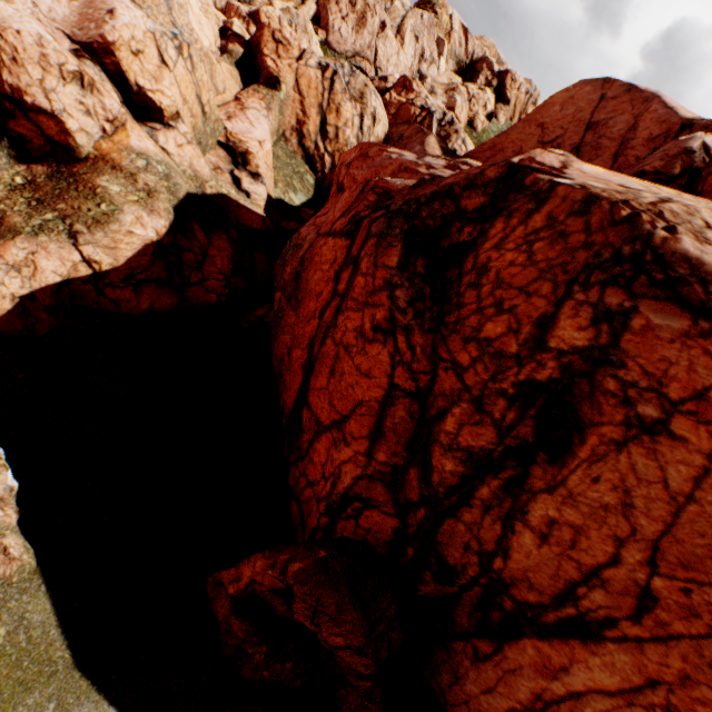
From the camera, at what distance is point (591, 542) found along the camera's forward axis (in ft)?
24.5

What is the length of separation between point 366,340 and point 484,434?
12.3 ft

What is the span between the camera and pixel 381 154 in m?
13.9

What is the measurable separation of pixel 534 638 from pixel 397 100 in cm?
4151

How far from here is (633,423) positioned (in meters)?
6.63

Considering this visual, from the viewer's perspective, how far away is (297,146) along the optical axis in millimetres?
27328

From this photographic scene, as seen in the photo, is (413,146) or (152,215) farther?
(413,146)

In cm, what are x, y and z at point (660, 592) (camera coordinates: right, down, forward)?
(604, 469, 707)

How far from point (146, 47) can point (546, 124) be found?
2992cm

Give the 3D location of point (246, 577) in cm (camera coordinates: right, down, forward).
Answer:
(-255, 516, 828)

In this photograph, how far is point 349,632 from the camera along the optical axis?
7.68 m

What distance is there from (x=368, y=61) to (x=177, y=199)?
3555cm

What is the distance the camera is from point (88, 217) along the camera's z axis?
12672 millimetres

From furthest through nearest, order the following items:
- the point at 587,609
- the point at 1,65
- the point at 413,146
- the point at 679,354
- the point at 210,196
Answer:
the point at 413,146, the point at 210,196, the point at 1,65, the point at 587,609, the point at 679,354

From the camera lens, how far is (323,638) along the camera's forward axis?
7.99 metres

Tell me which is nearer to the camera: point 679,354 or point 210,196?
point 679,354

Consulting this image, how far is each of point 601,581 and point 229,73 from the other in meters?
33.0

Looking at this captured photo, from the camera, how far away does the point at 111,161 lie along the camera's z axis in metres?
13.6

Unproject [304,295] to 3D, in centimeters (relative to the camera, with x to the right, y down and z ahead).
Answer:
(-195, -228, 1340)

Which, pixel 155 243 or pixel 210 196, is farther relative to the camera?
pixel 210 196

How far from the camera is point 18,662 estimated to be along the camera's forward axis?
264 inches

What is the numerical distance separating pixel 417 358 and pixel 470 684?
8144 millimetres

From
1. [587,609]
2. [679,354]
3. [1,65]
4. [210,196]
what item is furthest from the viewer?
[210,196]
